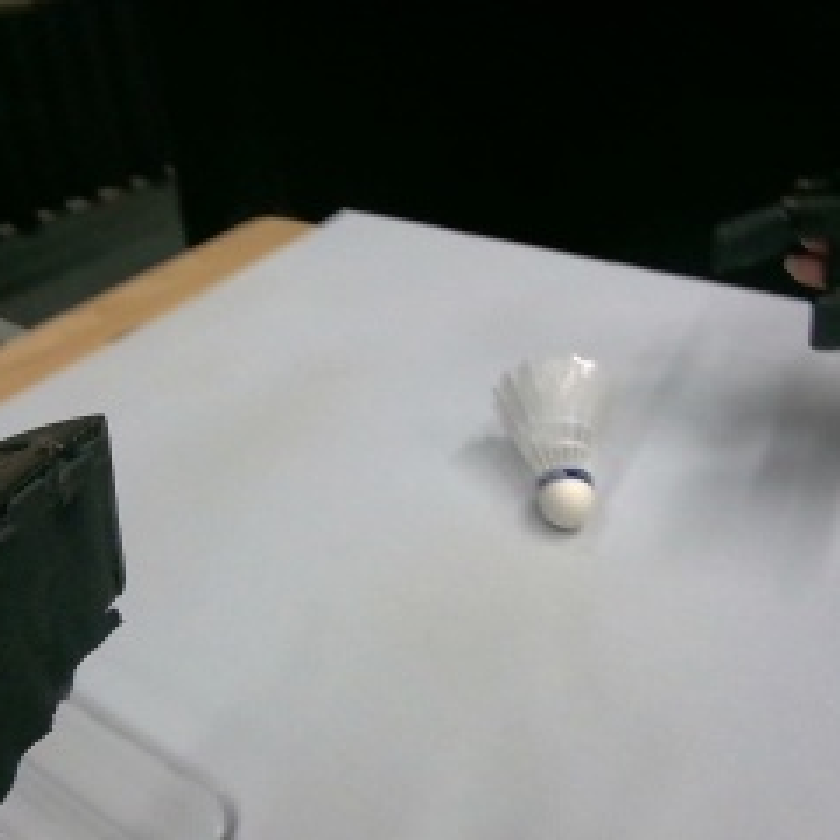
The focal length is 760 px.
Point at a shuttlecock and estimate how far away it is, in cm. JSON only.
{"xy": [558, 421], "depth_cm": 37.1}
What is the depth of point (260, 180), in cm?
136.6
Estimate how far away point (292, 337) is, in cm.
51.4
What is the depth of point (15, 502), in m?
0.071
